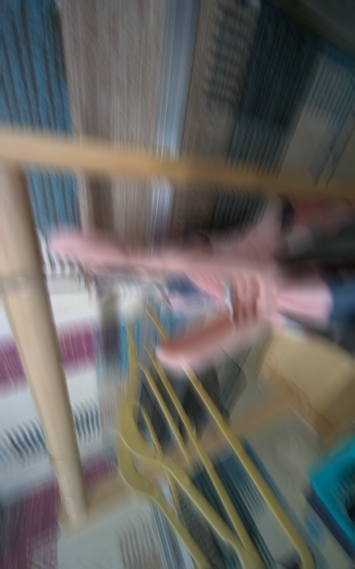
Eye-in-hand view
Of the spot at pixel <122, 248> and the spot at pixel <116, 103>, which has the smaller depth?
Of the spot at pixel <122, 248> and the spot at pixel <116, 103>, the shallower in depth is the spot at pixel <122, 248>.
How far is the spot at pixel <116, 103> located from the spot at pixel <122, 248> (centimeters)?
The actual distance between the spot at pixel <116, 103> and the spot at pixel <122, 248> is close to 33.0cm.
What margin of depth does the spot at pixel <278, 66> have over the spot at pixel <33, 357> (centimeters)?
The extra depth of the spot at pixel <278, 66> over the spot at pixel <33, 357> is 17.7cm.
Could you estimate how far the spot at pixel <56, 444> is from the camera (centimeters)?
The spot at pixel <56, 444> lies at roughly 22.5cm from the camera.
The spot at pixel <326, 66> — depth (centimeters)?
The picture puts the spot at pixel <326, 66> at a depth of 37.3cm.
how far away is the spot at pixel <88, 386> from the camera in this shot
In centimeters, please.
The scene depth at the spot at pixel <88, 386> is 57.3cm.
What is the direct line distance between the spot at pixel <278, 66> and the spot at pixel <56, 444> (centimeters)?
A straight line from the spot at pixel <278, 66> to the spot at pixel <56, 444> would be 64.3cm long.
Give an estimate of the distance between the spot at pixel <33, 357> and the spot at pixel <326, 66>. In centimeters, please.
distance from the spot at pixel <33, 357> to the spot at pixel <326, 66> is roughly 63.7cm
